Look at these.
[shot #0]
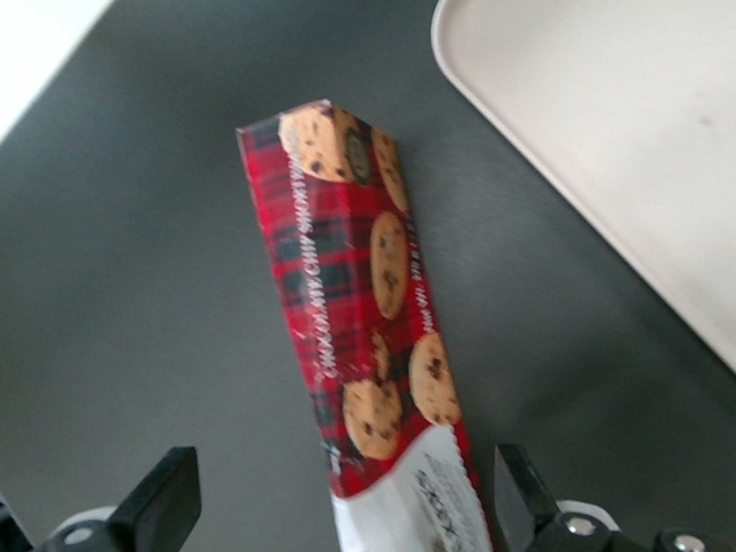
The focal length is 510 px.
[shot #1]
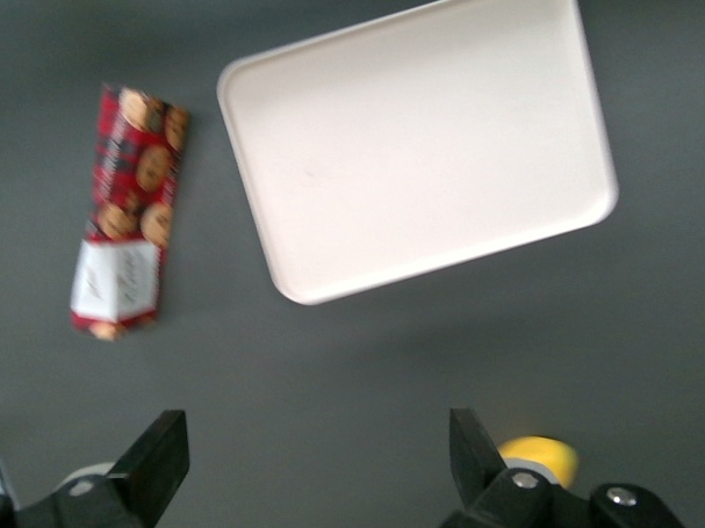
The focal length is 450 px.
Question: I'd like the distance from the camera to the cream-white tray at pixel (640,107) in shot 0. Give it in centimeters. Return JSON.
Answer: {"result_cm": 23.4}

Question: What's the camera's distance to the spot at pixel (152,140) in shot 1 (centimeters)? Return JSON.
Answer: {"result_cm": 42.9}

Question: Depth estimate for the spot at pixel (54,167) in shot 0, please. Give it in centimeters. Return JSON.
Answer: {"result_cm": 32.7}

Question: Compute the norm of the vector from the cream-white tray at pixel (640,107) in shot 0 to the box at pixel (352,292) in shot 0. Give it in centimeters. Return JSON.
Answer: {"result_cm": 16.2}

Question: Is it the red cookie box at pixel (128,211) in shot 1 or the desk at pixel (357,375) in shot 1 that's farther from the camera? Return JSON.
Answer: {"result": "desk"}

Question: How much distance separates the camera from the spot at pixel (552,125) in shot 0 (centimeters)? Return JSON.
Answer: {"result_cm": 24.5}

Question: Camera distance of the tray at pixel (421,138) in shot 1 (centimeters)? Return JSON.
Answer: {"result_cm": 48.0}

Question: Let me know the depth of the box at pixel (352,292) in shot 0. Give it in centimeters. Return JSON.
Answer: {"result_cm": 19.6}

